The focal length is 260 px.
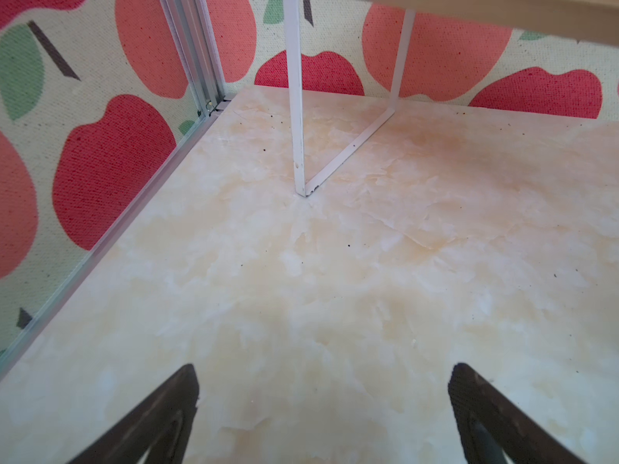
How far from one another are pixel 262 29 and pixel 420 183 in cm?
30.6

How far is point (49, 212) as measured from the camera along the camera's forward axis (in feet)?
0.821

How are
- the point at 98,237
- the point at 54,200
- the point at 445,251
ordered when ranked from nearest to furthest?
1. the point at 445,251
2. the point at 54,200
3. the point at 98,237

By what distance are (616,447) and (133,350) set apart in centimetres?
29.4

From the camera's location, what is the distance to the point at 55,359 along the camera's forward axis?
0.182 meters

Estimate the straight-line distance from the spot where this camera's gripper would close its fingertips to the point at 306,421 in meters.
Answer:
0.080

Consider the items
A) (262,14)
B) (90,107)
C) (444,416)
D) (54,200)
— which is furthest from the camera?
(262,14)

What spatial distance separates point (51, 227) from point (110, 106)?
131 mm

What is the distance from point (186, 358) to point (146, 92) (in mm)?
316

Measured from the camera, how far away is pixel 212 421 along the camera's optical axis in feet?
0.514

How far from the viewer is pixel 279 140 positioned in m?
0.325

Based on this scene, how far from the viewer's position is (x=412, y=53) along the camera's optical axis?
34.9 cm

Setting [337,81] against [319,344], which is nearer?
[319,344]

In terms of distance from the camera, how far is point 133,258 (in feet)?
0.744

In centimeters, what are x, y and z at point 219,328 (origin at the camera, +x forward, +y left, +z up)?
(18.9, 6.3, -6.3)

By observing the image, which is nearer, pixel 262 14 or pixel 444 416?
pixel 444 416

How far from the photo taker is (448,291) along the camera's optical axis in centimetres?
19.6

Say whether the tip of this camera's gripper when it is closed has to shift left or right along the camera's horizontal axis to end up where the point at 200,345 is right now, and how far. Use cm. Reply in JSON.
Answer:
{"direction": "left", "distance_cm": 7.8}

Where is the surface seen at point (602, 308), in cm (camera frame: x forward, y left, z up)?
(18.3, -22.1, -5.4)

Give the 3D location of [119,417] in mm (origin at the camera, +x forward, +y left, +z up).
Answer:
(160, 109, -100)

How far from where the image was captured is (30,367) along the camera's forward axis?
17.9 cm

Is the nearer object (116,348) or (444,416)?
(444,416)

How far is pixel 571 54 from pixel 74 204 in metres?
0.603

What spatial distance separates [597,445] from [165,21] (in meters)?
0.557

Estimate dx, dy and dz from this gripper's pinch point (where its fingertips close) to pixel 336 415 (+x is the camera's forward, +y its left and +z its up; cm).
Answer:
(5.9, -1.1, -5.2)

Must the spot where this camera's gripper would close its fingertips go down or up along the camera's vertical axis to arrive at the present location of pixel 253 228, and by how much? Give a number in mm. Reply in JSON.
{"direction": "up", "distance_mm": 52}

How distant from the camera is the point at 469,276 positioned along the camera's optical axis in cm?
20.3
